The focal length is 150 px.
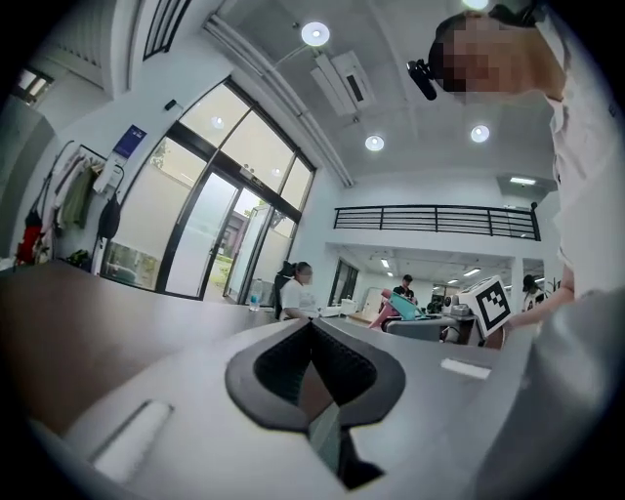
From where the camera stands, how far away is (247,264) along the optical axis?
292.9 centimetres

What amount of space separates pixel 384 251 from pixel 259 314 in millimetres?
4683

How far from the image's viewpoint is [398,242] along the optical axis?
3.553 meters

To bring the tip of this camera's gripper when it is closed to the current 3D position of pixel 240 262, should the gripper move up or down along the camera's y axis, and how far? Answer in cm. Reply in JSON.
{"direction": "down", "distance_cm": 26.9}

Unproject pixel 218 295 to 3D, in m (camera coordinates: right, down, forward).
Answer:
(-1.998, 1.014, 2.744)

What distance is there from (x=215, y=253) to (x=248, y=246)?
2.711 feet

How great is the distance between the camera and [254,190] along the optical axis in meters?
2.830

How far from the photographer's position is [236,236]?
9.703 feet

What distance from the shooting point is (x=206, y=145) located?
1891 mm

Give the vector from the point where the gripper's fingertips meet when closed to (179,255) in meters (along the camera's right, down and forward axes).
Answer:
(-2.121, 0.068, 1.762)

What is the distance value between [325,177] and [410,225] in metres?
2.879

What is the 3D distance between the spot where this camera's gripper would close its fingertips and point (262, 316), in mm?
831

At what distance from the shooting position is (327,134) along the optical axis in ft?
13.074

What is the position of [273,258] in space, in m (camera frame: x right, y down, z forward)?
(-0.922, 0.253, 3.454)

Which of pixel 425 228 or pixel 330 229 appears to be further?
pixel 330 229

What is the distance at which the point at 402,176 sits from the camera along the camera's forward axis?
4123 millimetres

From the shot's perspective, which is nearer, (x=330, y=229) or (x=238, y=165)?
(x=238, y=165)

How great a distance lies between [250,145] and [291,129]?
50.11 inches

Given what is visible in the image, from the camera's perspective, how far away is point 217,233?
2.379 meters

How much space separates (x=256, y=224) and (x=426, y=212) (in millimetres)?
4413

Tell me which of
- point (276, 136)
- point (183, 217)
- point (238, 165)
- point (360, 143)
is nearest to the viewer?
point (183, 217)

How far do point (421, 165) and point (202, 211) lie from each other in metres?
6.035

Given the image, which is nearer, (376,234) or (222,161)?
(222,161)

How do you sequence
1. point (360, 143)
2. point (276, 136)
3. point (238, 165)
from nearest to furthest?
point (238, 165)
point (276, 136)
point (360, 143)

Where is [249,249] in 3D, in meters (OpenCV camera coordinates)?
(-1.370, 0.039, 3.064)

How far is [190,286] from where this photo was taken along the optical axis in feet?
6.714

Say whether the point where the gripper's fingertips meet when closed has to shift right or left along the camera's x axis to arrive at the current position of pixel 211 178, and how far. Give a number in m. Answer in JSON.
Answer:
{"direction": "left", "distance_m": 1.769}
